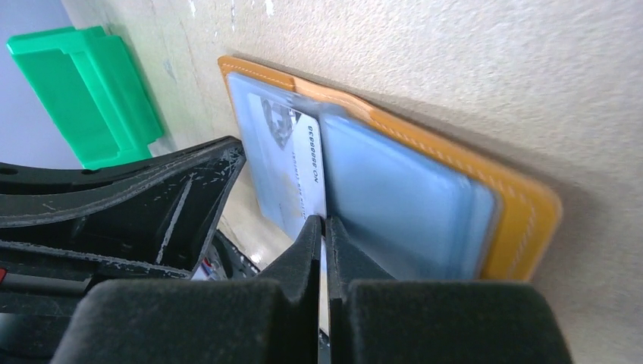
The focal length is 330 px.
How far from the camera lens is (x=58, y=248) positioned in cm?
14.4

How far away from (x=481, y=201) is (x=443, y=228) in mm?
15

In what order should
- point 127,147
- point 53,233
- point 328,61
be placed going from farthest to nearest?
point 127,147 → point 53,233 → point 328,61

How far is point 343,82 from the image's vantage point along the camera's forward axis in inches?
4.55

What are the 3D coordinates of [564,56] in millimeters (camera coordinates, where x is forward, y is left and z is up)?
(66, -48, 27)

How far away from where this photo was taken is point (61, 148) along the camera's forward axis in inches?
21.58

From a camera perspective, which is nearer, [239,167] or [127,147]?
[239,167]

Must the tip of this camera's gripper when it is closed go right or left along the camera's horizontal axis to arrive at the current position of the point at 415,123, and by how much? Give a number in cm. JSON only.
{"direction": "right", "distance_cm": 2.8}

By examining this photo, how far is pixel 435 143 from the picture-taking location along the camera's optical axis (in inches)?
3.69

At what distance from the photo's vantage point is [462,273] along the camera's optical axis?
10.1 centimetres

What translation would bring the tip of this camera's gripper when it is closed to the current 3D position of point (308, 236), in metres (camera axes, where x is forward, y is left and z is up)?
(-0.038, 0.005, -0.001)

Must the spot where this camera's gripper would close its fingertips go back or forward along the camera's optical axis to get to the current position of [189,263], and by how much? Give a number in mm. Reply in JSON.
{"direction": "forward", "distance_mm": 40}

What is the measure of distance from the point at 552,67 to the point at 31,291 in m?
0.198

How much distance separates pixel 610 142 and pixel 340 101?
0.252 feet

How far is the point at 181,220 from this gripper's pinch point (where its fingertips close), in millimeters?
87

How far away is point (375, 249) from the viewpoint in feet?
0.423

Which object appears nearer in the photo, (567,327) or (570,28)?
(570,28)

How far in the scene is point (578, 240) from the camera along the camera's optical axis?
8.1 cm

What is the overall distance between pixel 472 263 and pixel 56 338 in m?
0.192

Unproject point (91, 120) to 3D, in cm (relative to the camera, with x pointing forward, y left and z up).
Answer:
(41.0, 29.7, 8.5)

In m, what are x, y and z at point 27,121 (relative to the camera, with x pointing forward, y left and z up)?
(0.503, 0.464, 0.102)

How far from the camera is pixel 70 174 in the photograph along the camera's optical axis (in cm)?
16.5

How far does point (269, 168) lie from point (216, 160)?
3.4 cm

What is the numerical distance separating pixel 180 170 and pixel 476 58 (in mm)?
149

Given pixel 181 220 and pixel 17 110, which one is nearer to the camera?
pixel 181 220

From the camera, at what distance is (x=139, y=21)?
0.795 feet

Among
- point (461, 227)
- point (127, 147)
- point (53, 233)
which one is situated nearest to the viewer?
point (461, 227)
